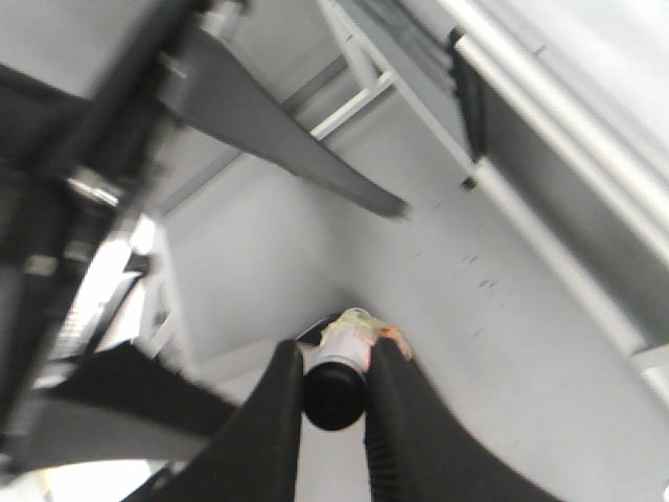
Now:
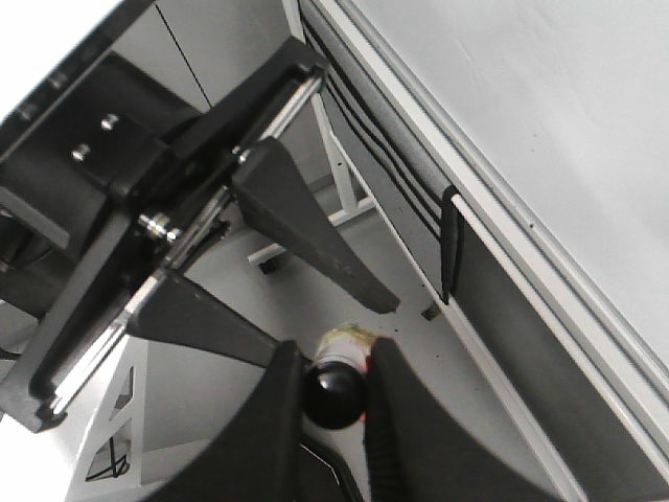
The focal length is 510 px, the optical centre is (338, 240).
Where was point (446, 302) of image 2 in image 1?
[479, 164]
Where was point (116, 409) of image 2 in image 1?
[158, 324]
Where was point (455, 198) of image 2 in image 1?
[462, 38]
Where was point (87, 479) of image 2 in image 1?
hidden
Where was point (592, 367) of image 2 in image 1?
[632, 200]
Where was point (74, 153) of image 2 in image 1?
out of view
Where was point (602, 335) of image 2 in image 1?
[639, 160]
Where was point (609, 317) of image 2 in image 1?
[642, 136]
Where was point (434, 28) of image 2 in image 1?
out of view
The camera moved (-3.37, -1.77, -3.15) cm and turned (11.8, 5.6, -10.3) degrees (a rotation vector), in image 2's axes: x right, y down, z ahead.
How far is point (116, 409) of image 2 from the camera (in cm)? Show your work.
In image 1: (158, 324)
Lens distortion: small
Corrected for the turn = (158, 324) rotated by (-11.8, -5.6, 10.3) degrees = (65, 400)
Shift in x = 65 - 116 = -51 px
Pixels from centre = 65 - 338 = -273 px
Depth = (focal length * move right - pixels from centre * move ahead) / shift = (510 * (-3.37) - (-273) * (-3.15)) / (-51) = (-1718.7 - 859.95) / (-51) = -2578.65 / (-51) = 50.6 cm
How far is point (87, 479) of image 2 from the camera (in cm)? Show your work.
In image 1: hidden, so can't triangulate
Depth ~ 49.3 cm
